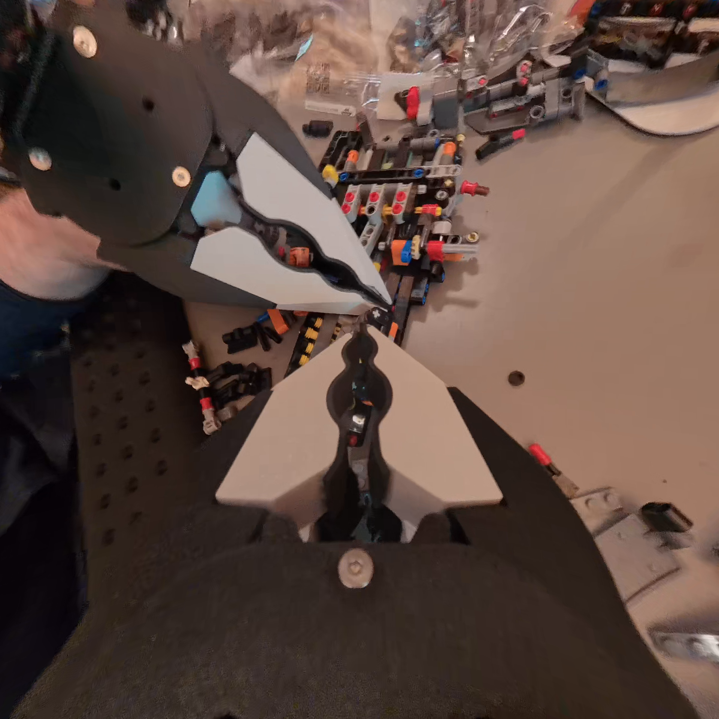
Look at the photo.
| point <676, 463> vs point <643, 33> nearer camera | Point <676, 463> |
| point <643, 33> ↔ point <236, 337> distance | 0.324 m |
| distance point <487, 521> to point <676, 463> | 0.137 m |
| point <165, 152> depth estimate | 0.116 m |
